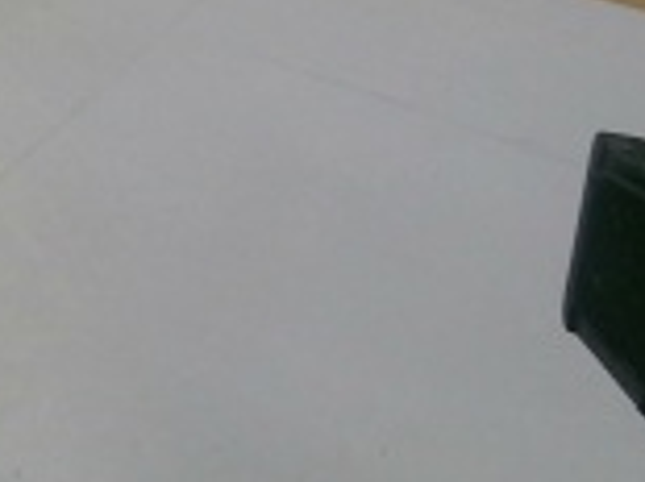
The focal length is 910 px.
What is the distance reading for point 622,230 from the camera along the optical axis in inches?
3.92

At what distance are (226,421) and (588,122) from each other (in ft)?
0.666

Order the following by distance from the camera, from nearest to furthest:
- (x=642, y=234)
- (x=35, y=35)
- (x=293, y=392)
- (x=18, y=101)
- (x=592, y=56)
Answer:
(x=642, y=234)
(x=293, y=392)
(x=18, y=101)
(x=35, y=35)
(x=592, y=56)

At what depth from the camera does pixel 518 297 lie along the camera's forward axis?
0.871 ft

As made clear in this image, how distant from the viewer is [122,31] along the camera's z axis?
0.325 metres

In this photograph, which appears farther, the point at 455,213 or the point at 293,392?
the point at 455,213

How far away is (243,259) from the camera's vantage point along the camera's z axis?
0.248m

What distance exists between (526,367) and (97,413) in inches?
4.35

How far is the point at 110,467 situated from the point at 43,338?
0.038 meters

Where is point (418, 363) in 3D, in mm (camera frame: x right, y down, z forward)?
(22, 30, 236)

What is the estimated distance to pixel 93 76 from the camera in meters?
0.298

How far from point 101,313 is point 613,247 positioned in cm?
14.7

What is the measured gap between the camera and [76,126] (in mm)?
274

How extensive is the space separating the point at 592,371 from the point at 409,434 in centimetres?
5.9

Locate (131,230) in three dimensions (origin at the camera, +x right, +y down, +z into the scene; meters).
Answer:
(-0.053, -0.003, 0.245)

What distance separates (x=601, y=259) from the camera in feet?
0.339

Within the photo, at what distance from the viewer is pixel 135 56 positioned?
313 millimetres

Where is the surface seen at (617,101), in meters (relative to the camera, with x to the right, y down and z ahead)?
(0.110, -0.054, 0.368)

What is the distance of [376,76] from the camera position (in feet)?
1.121

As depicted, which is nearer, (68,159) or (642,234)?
(642,234)

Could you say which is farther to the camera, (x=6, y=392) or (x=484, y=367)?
(x=484, y=367)

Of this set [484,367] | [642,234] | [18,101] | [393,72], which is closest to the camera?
[642,234]

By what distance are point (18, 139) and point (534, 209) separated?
16.2cm
